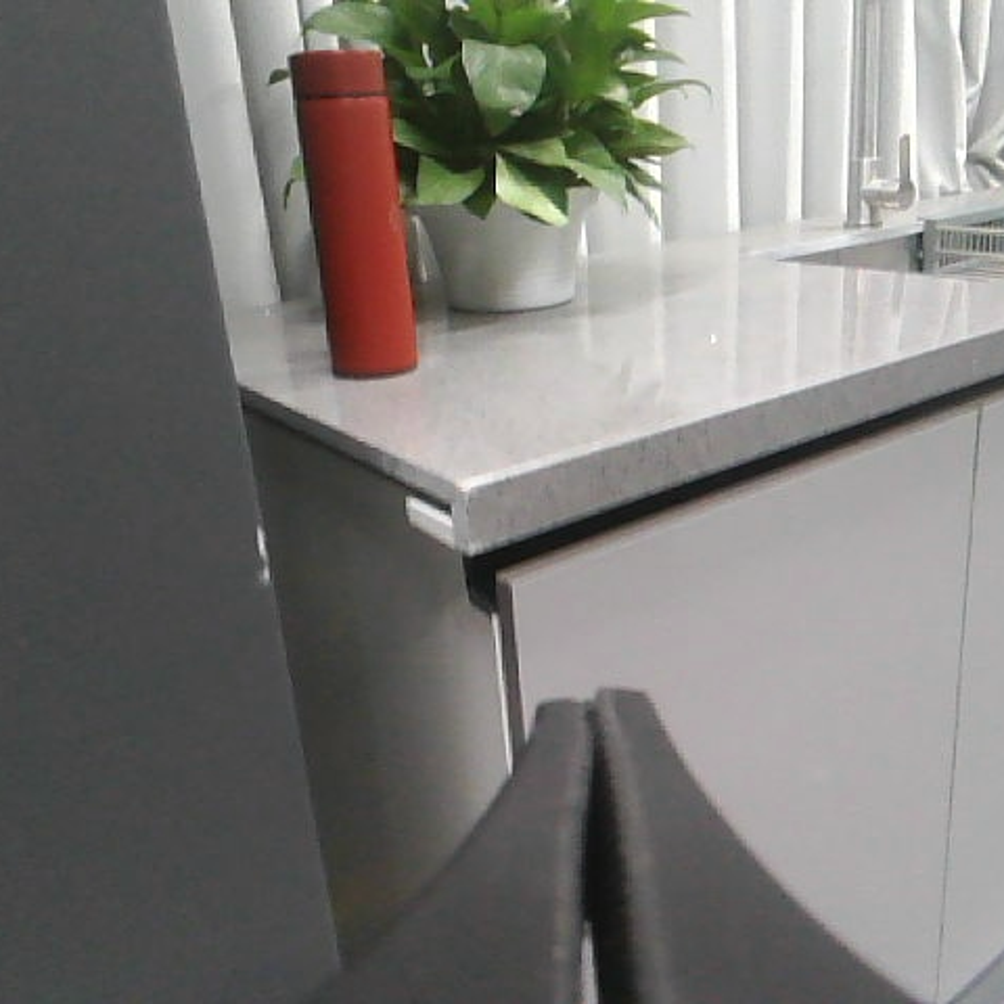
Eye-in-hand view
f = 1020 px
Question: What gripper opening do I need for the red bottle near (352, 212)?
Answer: 6.7cm

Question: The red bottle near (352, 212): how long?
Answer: 23.8cm

